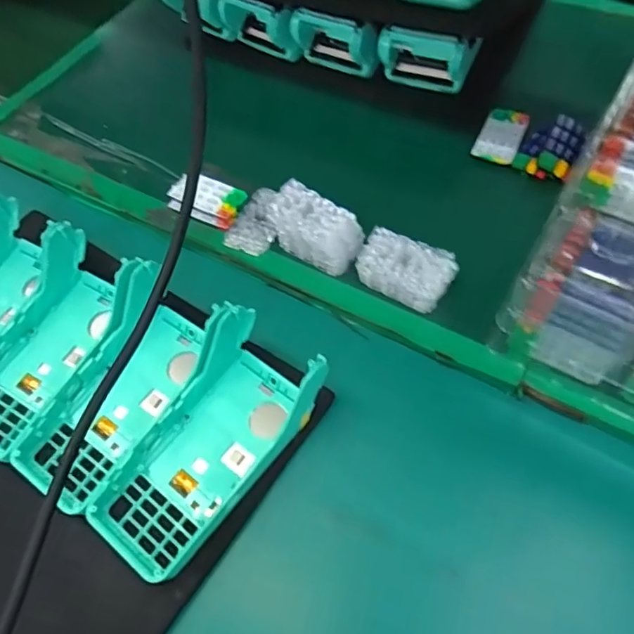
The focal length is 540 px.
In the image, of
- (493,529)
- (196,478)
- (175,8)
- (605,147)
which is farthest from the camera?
(175,8)

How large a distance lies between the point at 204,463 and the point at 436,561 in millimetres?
239

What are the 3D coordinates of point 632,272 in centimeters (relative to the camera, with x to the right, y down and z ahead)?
(23.0, -3.3, 39.5)

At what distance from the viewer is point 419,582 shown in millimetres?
474

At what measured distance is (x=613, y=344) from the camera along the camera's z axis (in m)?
0.369

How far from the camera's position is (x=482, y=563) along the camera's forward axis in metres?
0.462

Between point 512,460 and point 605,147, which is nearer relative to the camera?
point 605,147

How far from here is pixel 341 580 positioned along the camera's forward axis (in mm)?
485

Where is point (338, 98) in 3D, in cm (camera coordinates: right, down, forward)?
(2.5, -25.0, 61.8)

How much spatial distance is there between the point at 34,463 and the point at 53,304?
0.434 ft

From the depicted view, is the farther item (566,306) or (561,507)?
(561,507)

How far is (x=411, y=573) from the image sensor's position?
0.478 meters

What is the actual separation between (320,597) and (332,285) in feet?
0.909

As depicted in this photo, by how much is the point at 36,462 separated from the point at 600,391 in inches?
15.71

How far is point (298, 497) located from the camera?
50.0cm

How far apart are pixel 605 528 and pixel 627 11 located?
541mm

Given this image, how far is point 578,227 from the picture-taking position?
0.415 metres

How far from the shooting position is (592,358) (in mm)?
374

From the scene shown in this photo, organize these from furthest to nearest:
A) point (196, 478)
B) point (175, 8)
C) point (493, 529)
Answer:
point (175, 8)
point (493, 529)
point (196, 478)

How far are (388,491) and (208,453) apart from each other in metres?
0.202

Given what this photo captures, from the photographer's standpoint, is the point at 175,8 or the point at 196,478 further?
the point at 175,8

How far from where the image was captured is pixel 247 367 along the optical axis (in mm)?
409

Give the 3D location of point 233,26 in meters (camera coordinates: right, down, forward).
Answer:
(-0.090, -0.315, 0.585)
